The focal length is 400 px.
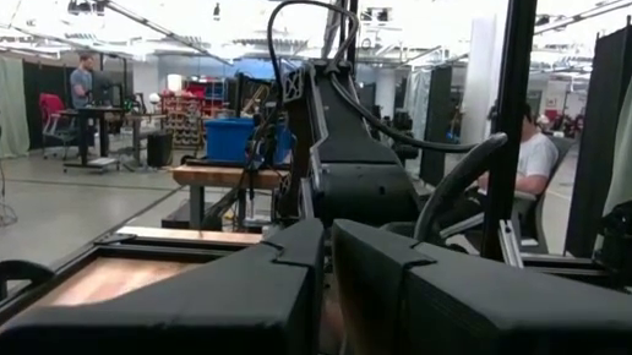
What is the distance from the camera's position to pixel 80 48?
5.10 meters

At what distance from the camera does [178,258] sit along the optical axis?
718mm

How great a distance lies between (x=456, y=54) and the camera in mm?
4909

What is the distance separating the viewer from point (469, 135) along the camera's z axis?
4.56 m

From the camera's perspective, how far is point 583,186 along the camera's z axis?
294.3 centimetres

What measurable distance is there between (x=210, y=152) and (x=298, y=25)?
3230 mm

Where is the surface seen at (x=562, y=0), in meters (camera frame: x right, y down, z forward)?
(2.543, -1.828, 4.155)

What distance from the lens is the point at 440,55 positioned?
4.92 meters

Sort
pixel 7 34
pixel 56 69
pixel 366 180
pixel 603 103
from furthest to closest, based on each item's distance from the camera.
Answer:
pixel 56 69 → pixel 7 34 → pixel 603 103 → pixel 366 180

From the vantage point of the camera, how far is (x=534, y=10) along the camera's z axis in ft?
2.14

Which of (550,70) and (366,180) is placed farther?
(550,70)

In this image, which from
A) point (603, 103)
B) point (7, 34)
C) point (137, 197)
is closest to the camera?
point (603, 103)

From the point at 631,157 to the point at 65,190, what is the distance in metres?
5.05

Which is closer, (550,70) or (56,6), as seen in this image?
(550,70)

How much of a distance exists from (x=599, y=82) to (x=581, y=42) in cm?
173.9

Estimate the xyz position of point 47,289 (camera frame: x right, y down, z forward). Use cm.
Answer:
(-40.1, 16.7, 57.0)

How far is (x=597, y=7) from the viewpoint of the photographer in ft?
13.38

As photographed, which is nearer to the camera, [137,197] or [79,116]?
[137,197]

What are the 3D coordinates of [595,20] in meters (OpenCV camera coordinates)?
(2.862, -1.613, 4.142)

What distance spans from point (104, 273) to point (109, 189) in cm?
425.7

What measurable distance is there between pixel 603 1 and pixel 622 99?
6.586 ft

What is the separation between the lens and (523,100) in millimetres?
672

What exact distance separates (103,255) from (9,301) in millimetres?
200
